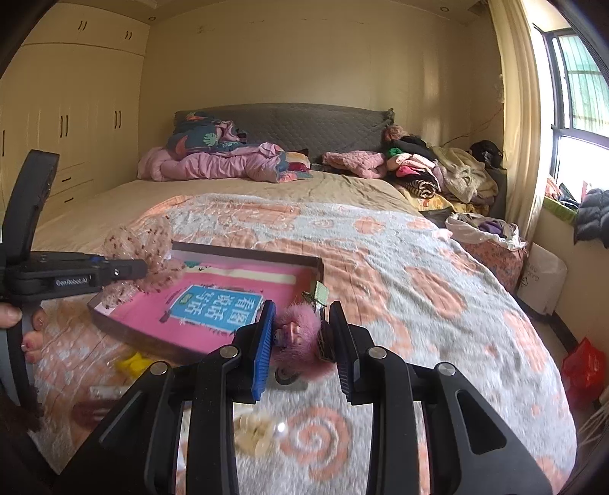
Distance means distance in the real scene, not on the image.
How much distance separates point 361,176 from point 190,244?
141.5 cm

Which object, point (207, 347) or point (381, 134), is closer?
point (207, 347)

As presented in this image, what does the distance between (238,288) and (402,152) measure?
5.485 feet

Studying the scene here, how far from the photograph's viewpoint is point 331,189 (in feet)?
3.741

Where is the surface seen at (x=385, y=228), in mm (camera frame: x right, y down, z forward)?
(243, -63, 659)

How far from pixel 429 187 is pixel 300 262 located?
140.8cm

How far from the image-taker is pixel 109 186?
1.921 metres

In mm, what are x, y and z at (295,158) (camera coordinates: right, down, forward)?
(-64, -758, 1830)

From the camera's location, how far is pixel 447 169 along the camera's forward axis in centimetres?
139.9

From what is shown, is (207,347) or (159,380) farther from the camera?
(207,347)

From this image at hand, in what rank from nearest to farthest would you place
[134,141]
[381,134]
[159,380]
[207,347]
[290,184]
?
[159,380] → [207,347] → [290,184] → [381,134] → [134,141]

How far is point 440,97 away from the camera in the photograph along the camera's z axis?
1726 mm

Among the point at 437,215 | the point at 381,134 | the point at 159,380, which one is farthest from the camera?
the point at 381,134

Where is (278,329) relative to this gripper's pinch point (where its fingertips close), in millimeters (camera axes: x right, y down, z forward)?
(-13, 0, -25)

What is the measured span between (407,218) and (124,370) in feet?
2.761

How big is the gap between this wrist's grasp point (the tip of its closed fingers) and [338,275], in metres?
0.282

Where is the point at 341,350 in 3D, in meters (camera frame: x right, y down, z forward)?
(0.015, 0.038, 0.083)

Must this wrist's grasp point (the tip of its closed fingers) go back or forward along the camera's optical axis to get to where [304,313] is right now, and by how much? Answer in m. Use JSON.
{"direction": "back", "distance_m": 0.021}

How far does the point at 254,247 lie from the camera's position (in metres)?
0.487

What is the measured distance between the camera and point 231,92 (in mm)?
1961

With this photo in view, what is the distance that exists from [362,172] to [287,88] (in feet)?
4.127

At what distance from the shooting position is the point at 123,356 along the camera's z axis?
0.197 meters

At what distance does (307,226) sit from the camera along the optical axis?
2.084 ft

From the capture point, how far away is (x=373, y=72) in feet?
5.728

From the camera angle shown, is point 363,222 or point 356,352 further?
point 363,222

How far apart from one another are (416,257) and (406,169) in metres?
1.214

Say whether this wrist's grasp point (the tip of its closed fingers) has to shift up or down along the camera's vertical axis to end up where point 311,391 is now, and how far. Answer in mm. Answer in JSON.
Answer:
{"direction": "down", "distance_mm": 103}
